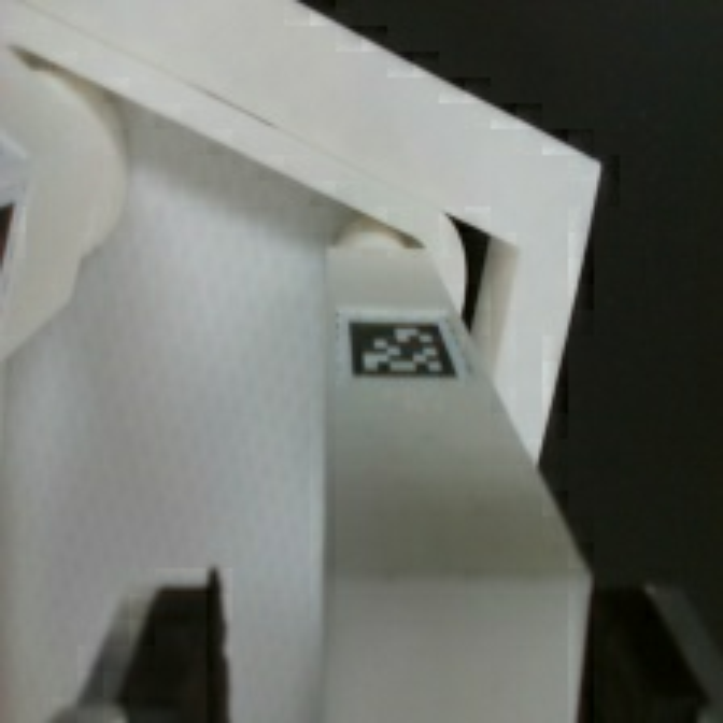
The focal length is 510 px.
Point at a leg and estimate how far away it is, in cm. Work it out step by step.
Position in the image: (388, 485)
Endpoints: (330, 475), (540, 479)
Size in pixels = sqrt((540 - 330)**2 + (479 - 475)**2) = 210 px
Physical size ~ 3.0 cm
Depth = focal length * physical size / size in pixels = 510 * 3.0 / 210 = 7.3 cm
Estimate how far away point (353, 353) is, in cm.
10.1
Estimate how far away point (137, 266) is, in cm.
17.9
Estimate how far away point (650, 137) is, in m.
0.183
